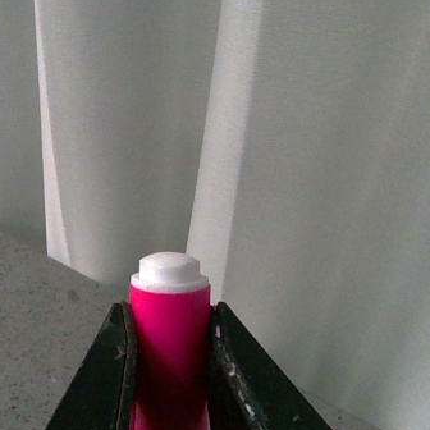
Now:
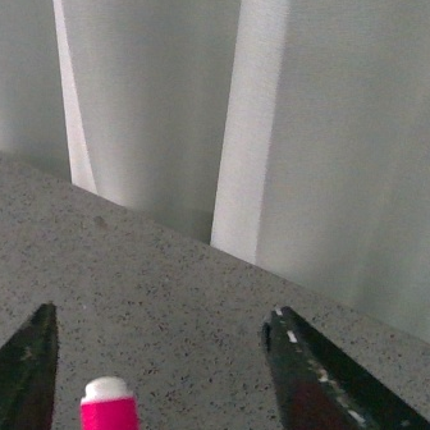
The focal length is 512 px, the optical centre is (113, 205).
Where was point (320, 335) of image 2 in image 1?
on the gripper
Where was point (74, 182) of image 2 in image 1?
[50, 254]
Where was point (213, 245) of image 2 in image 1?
hidden
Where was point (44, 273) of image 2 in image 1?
[16, 344]
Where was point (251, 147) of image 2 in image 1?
[214, 238]
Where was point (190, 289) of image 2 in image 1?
hidden
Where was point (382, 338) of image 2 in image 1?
[331, 419]
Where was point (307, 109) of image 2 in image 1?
[263, 208]
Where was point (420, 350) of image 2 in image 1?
out of view
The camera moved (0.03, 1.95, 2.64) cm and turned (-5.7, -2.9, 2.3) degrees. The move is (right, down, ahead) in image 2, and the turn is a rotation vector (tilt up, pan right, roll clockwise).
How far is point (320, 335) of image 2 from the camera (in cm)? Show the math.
Match in image 1: it moves with the camera, so can't triangulate
Estimated depth ~ 8.7 cm
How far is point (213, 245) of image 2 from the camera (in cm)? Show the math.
Match in image 1: hidden, so can't triangulate
Estimated depth ~ 39.1 cm
